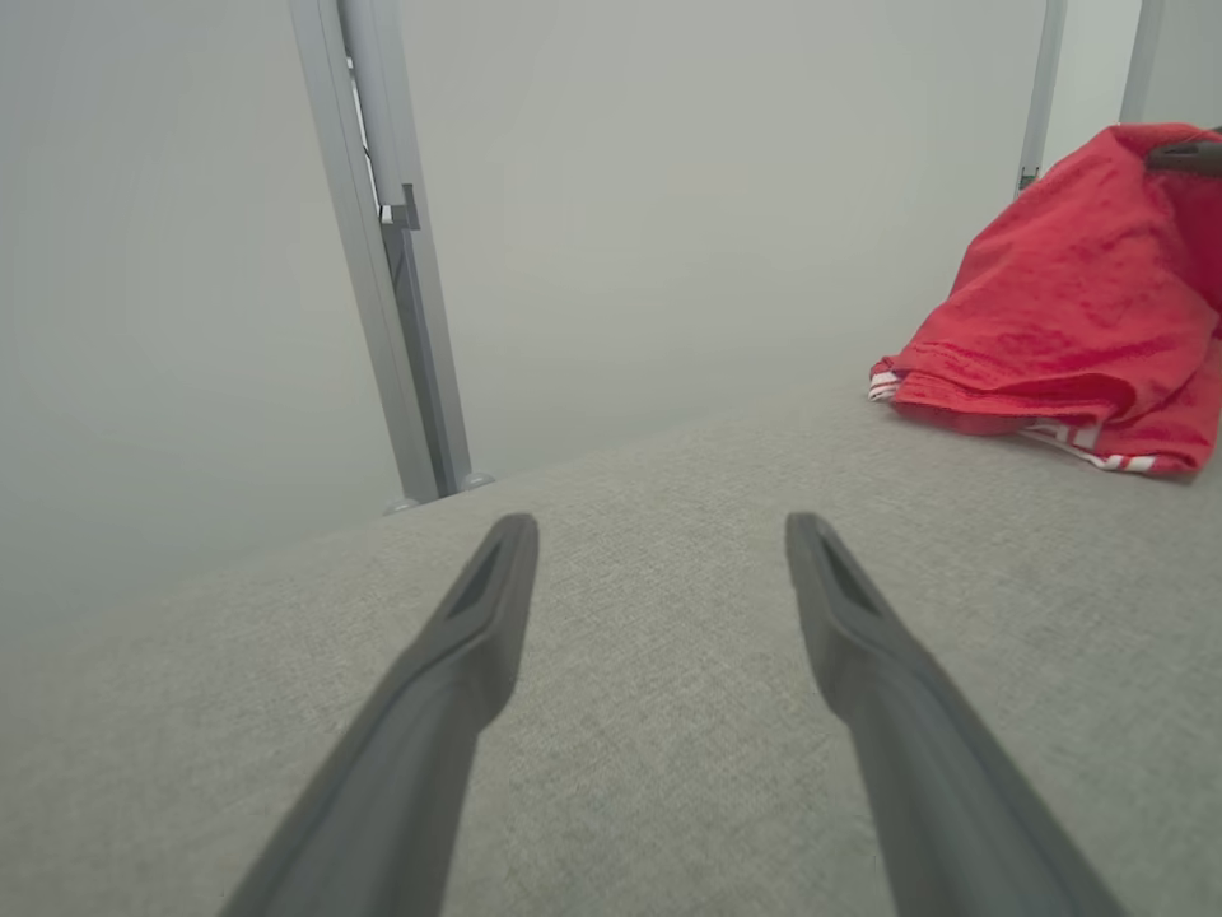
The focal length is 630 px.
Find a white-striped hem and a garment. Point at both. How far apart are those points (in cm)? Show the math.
White-striped hem: at (1080, 448), depth ≈ 29.8 cm
Garment: at (1068, 307), depth ≈ 31.3 cm
Gap across the image ≈ 7.3 cm
Depth gap = 31.3 - 29.8 = 1.5 cm
Total distance = √(gap across the image² + depth gap²) = √(7.3² + 1.5²) = 7.5 cm
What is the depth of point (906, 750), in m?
0.07
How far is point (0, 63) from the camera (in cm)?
32.3
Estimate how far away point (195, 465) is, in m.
0.45
